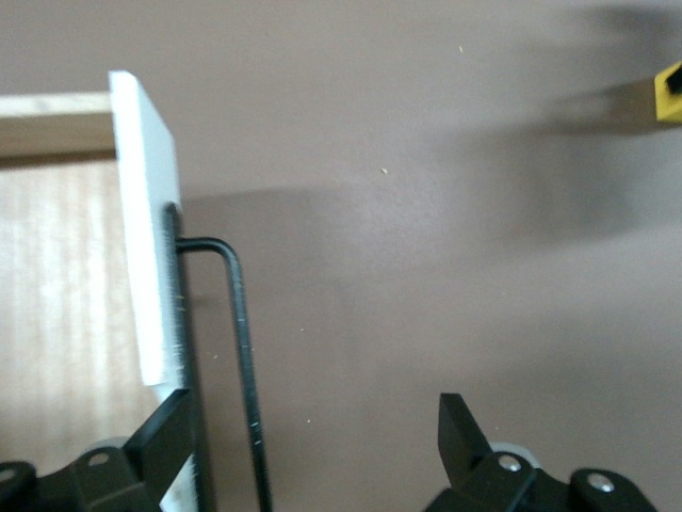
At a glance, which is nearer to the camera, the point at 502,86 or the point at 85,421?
the point at 85,421

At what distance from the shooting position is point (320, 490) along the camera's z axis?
359 millimetres

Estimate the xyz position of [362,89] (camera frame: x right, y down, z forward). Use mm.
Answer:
(18, -164, 394)

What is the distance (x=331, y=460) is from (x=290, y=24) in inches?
15.89

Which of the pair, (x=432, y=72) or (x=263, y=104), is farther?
(x=432, y=72)

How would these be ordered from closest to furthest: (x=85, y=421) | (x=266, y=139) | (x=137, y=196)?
1. (x=137, y=196)
2. (x=85, y=421)
3. (x=266, y=139)

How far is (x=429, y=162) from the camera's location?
398 mm

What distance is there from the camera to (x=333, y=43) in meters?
0.39

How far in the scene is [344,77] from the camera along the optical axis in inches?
15.47

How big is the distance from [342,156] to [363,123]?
0.128 feet

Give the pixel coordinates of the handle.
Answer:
(240,352)

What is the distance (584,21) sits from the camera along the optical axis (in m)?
0.43

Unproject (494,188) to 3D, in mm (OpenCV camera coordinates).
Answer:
(148, -71, 405)

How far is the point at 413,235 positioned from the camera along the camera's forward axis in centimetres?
39.0

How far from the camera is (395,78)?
400 millimetres

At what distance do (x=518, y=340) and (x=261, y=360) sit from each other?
242 mm

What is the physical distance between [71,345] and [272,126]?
24.4cm

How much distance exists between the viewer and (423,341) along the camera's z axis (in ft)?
1.25
